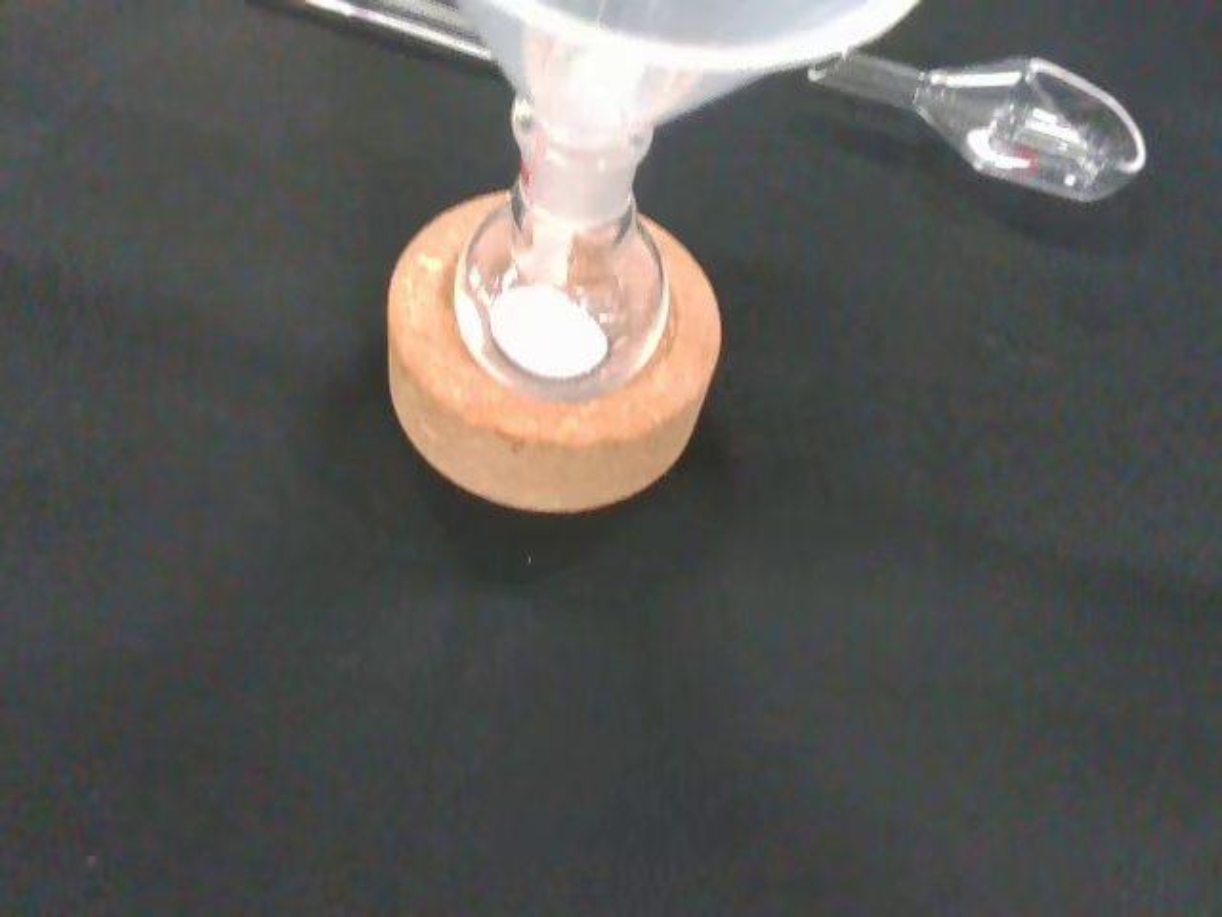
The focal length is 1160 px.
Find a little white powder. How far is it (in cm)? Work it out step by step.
Position in the image: (550, 335)
Endpoints: (504, 292), (585, 373)
Span in the image = √((585 - 504)² + (373 - 292)²) = 115 px
Real span ≈ 2.5 cm
Depth = focal length × real span / span in the image = 1160 × 2.5 / 115 = 25.2 cm
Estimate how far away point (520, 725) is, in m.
0.247
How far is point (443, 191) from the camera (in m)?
0.327
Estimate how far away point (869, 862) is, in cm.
24.4
